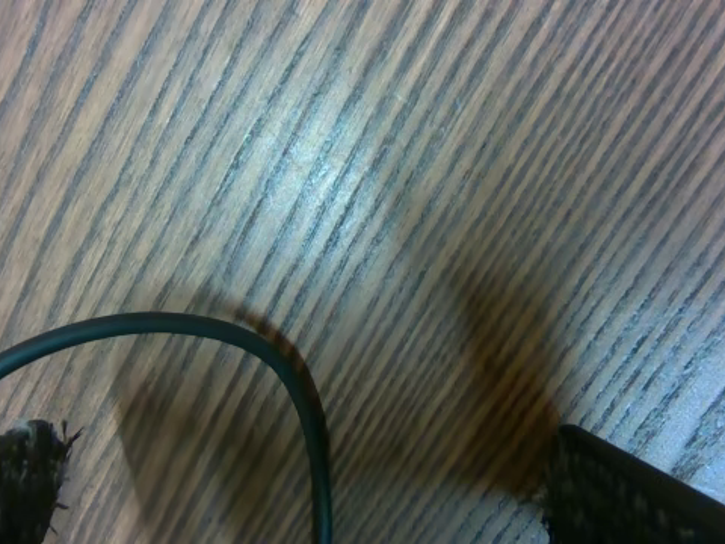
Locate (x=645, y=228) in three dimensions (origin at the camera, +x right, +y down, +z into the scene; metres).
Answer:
(0.052, -0.008, 0.095)

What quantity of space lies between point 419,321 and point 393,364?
0.42 inches

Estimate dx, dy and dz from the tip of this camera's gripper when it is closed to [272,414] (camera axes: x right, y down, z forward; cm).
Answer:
(-1.0, -0.3, 1.3)

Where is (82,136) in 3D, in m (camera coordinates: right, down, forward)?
(-0.063, -0.031, 0.104)

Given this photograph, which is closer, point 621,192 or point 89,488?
point 621,192

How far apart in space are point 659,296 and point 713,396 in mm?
21

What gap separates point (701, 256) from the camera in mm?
95

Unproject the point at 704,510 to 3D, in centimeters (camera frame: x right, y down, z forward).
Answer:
(4.4, 3.1, 6.9)

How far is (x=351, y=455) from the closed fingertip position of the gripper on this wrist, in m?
0.015

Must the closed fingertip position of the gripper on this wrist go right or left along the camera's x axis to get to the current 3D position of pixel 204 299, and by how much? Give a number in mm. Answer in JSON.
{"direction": "left", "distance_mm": 25}

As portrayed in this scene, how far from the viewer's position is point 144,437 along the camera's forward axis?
0.112 m

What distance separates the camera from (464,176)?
9.7 cm

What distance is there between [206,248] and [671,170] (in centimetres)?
9.1

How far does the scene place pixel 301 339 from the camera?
10.5cm

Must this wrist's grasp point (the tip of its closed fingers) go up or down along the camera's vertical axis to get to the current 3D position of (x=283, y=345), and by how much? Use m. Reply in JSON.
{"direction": "up", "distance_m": 0.018}

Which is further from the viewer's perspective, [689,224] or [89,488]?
[89,488]

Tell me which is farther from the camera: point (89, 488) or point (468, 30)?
point (89, 488)

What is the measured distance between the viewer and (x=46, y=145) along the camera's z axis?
0.106m

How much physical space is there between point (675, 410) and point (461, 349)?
41mm

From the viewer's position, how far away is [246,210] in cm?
10.2

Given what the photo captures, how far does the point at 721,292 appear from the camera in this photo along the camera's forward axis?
0.313 feet

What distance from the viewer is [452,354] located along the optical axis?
102mm

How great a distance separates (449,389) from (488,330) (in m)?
0.015

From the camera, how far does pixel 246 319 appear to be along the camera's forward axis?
10.5 cm

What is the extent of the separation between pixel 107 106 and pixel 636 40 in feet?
0.346
